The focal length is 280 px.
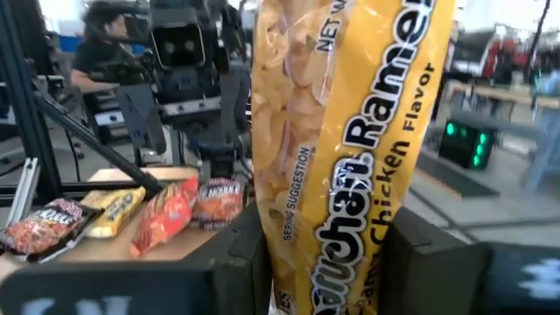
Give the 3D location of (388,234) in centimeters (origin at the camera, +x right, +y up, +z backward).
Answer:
(2.7, -2.0, -7.0)

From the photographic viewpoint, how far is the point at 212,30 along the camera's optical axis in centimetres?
26.7

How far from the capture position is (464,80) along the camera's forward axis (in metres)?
3.508

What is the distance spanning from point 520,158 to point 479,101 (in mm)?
793

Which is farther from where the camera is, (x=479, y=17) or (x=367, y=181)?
(x=479, y=17)

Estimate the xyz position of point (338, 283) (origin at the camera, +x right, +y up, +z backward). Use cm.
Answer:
(1.5, -3.3, -7.3)

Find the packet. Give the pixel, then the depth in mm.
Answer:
(319,254), 70 mm

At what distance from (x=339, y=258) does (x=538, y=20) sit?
4.594 metres

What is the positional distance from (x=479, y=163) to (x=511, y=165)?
1.306ft

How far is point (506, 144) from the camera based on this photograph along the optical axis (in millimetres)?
3059

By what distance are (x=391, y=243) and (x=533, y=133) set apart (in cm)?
343.9

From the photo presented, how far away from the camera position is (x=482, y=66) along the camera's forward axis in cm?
329.6

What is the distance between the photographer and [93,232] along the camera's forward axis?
0.490 m

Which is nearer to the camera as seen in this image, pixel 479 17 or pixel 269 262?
pixel 269 262

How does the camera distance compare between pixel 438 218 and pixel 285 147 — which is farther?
pixel 438 218

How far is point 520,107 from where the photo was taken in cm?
289.1

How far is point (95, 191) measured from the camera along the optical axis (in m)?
0.591

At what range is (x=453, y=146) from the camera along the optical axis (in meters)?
3.113
